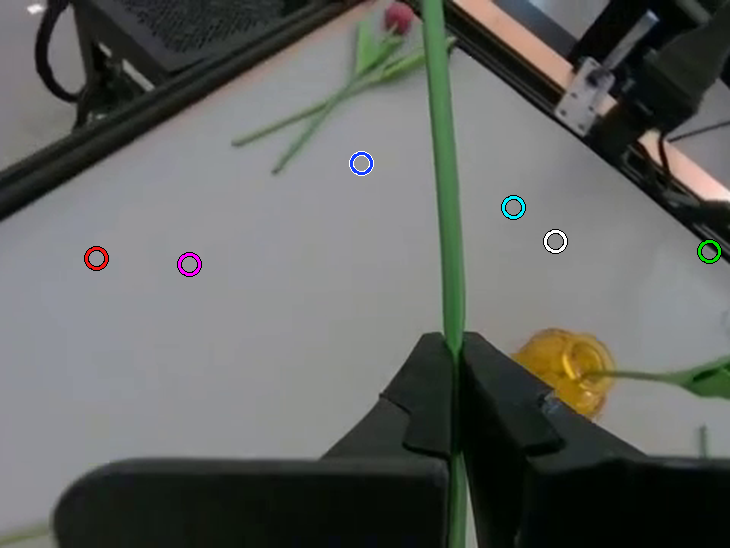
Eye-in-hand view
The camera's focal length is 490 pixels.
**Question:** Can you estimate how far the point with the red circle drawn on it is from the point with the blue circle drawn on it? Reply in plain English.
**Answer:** The point with the blue circle drawn on it and the point with the red circle drawn on it sit about 24.7 cm from each other.

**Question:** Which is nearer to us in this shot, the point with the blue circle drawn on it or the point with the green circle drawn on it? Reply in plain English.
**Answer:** When the point with the blue circle drawn on it and the point with the green circle drawn on it are compared by distance to the camera, the closer is the point with the blue circle drawn on it.

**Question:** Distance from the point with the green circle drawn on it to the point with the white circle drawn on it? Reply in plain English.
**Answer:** A string stretched from the point with the white circle drawn on it to the point with the green circle drawn on it would measure 26.2 cm.

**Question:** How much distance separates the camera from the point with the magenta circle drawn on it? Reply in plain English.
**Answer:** Judging by eye, the point with the magenta circle drawn on it is 38.6 cm from the camera.

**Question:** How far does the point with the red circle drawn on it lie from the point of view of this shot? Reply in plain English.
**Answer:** The range from the camera to the point with the red circle drawn on it is 36.5 cm.

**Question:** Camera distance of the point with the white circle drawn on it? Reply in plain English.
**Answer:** From the lens, the point with the white circle drawn on it is about 53.1 cm away.

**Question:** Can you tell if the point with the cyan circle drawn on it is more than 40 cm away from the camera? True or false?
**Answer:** true

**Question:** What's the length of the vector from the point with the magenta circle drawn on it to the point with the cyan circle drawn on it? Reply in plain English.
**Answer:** The vector from the point with the magenta circle drawn on it to the point with the cyan circle drawn on it has a length of 33.8 cm.

